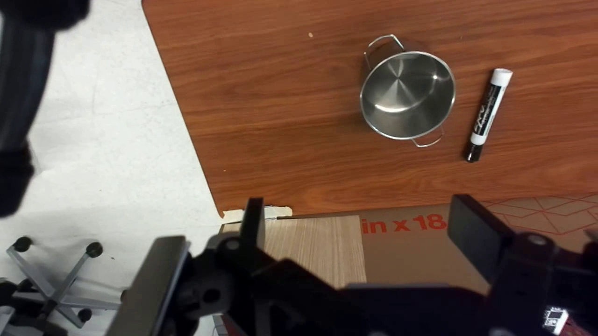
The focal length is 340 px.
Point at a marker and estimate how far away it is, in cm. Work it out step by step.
Pixel: (488, 110)
Edge pixels: (468, 161), (504, 68)
Apparent span = √((504 - 468)² + (161 - 68)²) = 100 px
Actual span ≈ 12.4 cm
Distance from the camera = focal length × actual span / apparent span = 340 × 12.4 / 100 = 42.2 cm
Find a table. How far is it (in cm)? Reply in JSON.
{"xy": [281, 116], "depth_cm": 46.1}
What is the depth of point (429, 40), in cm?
38.9
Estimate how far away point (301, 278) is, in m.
0.090
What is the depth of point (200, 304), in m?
0.113
